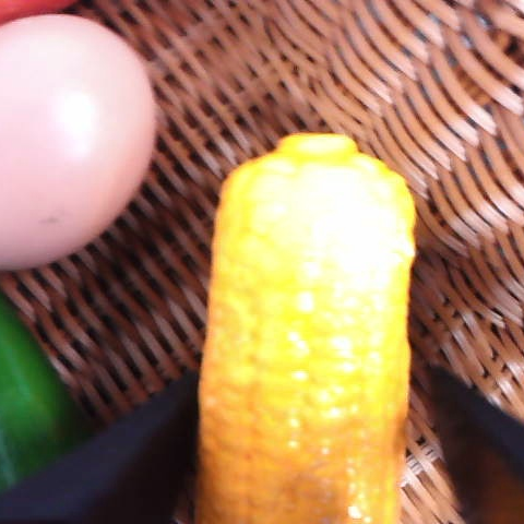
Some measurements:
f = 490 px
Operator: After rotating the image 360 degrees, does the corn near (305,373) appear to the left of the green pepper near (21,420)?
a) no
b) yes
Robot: a) no
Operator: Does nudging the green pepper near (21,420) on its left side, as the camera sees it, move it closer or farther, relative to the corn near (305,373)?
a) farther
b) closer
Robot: b) closer
